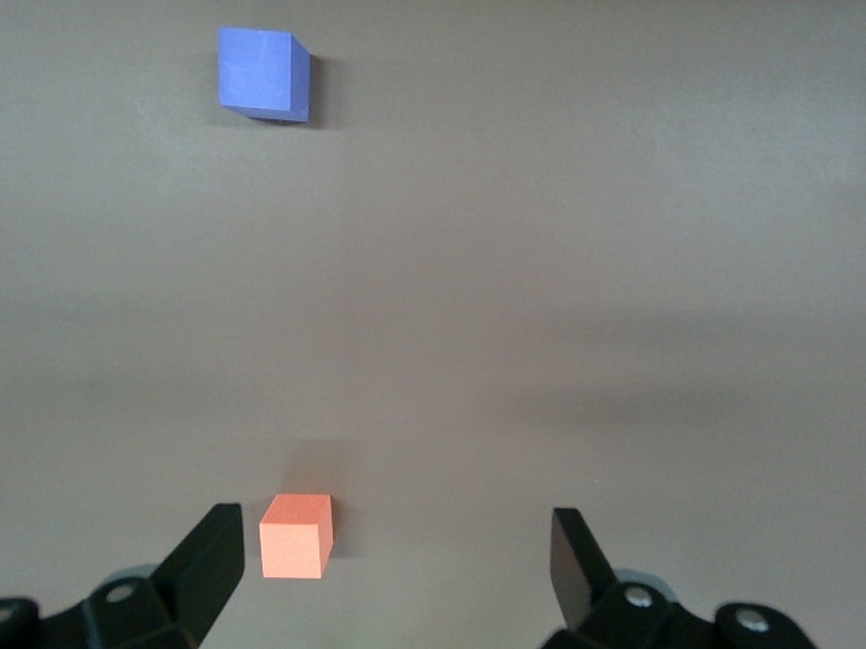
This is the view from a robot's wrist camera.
1. To get farther from the orange block near (295, 537), which way should the gripper slide sideways in the camera's view, right or left?
Options: left | right
right
2. Suppose the picture were reflected as in a mirror. Where would the purple block near (264, 70) sit relative to the gripper, right or left?
Options: left | right
right
3. Should the camera pan right to bring the purple block near (264, 70) to the centre of the shot?
Options: no | yes
no
